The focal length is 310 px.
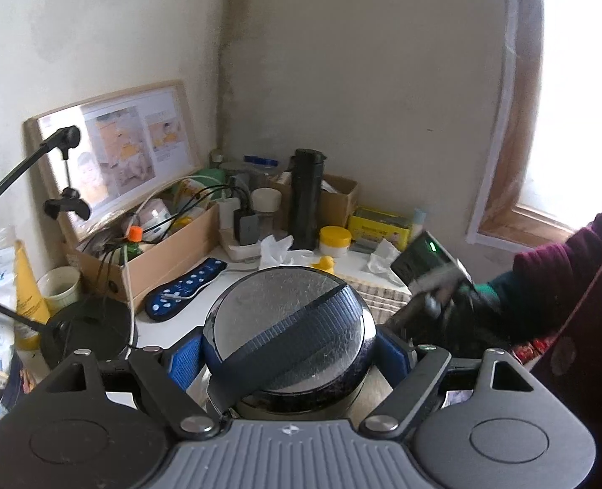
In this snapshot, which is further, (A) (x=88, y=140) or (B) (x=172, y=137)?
(B) (x=172, y=137)

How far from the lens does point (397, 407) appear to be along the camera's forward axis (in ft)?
0.212

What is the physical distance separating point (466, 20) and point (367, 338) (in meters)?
0.752

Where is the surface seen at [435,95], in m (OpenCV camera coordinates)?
(0.307, -0.339, 0.610)

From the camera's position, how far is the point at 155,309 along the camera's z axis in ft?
1.470

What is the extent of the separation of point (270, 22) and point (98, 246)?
2.165 feet

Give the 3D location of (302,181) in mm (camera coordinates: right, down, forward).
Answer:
(2, -122, 606)

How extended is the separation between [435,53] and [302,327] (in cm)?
71.8

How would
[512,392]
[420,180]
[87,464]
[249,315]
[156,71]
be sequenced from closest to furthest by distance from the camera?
[87,464]
[512,392]
[249,315]
[156,71]
[420,180]

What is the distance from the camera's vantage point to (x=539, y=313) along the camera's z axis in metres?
0.278

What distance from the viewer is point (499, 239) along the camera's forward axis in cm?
67.8

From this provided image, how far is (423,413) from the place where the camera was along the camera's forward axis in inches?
2.62

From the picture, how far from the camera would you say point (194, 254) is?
57.9 cm

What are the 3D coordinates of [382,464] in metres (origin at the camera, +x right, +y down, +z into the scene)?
(0.016, 0.041, 0.047)

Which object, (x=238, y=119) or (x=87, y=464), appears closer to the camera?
(x=87, y=464)

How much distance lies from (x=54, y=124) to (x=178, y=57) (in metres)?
0.358

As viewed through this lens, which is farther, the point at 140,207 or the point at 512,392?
the point at 140,207

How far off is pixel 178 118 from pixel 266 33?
0.319 m

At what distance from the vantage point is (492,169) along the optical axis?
2.055 ft

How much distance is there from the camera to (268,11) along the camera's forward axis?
639mm

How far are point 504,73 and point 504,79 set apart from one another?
1.7 cm

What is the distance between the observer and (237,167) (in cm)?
77.9

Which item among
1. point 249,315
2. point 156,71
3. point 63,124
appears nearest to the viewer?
point 249,315
